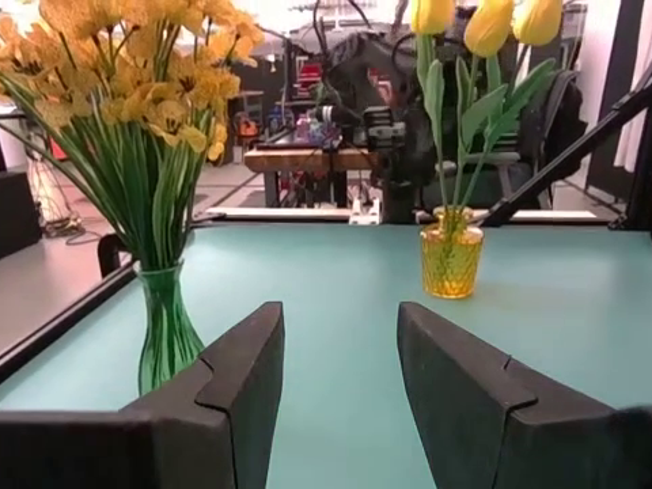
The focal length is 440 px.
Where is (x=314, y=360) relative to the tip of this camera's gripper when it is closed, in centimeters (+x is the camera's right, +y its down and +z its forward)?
(-1.7, 9.1, 30.9)

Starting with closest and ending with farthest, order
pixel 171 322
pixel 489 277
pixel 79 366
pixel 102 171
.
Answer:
1. pixel 102 171
2. pixel 171 322
3. pixel 79 366
4. pixel 489 277

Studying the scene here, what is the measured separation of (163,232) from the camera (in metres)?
0.297

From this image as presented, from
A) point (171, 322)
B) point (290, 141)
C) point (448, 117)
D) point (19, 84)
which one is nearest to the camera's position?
point (19, 84)

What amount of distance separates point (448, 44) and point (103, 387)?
486 millimetres

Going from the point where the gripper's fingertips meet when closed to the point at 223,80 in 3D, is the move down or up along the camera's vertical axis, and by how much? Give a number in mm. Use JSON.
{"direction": "up", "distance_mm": 119}

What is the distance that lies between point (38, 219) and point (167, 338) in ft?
12.511

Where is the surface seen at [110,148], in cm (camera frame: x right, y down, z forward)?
(-12.6, -5.6, 25.1)

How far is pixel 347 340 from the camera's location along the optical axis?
1.482 feet

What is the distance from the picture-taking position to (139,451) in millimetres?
33

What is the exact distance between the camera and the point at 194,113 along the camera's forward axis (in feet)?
0.809

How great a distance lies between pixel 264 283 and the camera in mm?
583

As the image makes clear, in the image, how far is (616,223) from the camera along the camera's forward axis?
719mm

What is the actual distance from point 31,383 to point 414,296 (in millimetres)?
410

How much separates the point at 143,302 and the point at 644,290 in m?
0.608

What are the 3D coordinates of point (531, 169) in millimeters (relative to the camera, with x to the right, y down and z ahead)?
(964, -354, 2112)

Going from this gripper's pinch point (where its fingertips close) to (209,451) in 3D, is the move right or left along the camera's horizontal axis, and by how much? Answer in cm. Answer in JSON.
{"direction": "left", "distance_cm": 1.7}

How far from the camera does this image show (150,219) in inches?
11.33

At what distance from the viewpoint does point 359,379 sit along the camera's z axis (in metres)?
0.390

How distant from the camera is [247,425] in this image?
0.064 m

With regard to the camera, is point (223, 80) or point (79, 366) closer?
point (223, 80)

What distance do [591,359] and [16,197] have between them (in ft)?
12.736

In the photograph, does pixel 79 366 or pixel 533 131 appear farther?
pixel 533 131

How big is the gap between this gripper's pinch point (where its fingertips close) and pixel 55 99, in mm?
213

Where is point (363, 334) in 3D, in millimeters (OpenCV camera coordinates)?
(38, 94, 460)

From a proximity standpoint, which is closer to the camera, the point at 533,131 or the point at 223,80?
the point at 223,80

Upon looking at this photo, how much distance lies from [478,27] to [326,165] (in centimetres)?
141.2
